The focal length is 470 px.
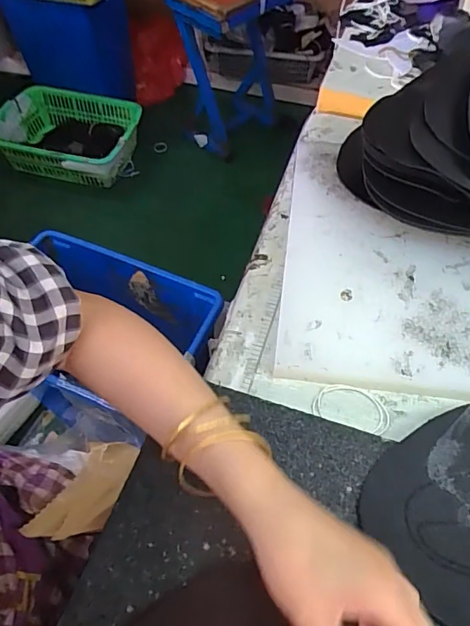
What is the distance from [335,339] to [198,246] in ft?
4.089

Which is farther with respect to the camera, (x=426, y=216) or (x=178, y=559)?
(x=426, y=216)

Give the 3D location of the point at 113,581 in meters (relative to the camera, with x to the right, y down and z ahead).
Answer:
(-0.082, 0.181, 0.311)

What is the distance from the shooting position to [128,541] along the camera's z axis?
325 millimetres

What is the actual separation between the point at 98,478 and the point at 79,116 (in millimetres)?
1434

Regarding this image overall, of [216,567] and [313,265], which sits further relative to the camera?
[313,265]

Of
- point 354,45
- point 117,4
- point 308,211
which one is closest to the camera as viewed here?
point 308,211

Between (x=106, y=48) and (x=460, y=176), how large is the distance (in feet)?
4.356

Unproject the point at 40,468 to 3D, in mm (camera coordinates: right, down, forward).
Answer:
(-200, 160, 479)

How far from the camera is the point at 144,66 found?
1721mm

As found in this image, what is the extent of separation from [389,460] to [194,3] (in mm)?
1298

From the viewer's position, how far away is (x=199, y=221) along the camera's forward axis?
5.287 ft

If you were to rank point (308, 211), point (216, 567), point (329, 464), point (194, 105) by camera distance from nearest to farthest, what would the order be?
point (216, 567), point (329, 464), point (308, 211), point (194, 105)

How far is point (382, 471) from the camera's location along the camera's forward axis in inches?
13.80

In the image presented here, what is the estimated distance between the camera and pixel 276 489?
26.6cm

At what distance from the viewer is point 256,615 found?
0.295 meters

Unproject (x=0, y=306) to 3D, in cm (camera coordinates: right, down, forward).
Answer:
(-13.9, -0.4, 28.0)

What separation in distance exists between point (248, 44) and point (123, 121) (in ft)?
1.584

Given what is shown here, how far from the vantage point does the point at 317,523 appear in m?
0.254

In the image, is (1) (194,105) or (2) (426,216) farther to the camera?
(1) (194,105)

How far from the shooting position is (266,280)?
1.592 ft

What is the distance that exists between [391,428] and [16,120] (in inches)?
63.13

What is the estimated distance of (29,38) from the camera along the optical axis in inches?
58.98
